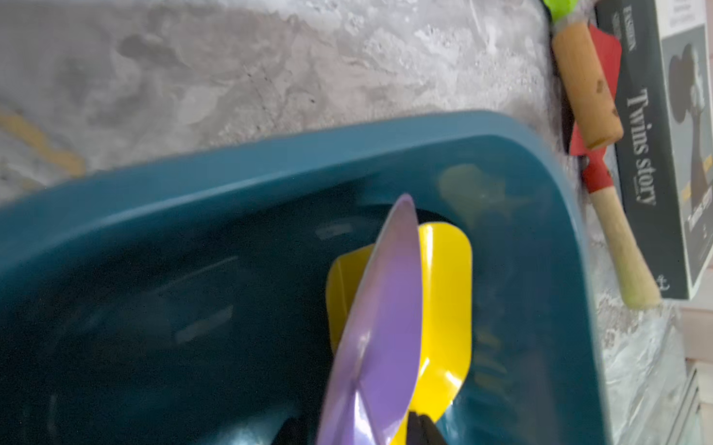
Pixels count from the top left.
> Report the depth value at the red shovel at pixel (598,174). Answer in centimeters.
26.3 cm or so.
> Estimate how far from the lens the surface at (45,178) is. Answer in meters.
Approximately 0.084 m.
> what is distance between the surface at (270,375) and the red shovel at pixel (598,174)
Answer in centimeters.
Roughly 28.3 cm.
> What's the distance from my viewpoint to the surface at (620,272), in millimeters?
The surface at (620,272) sits about 248 mm away.
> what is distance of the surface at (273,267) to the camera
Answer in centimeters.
The surface at (273,267) sits about 11.1 cm away.
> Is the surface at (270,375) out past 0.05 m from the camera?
Yep.
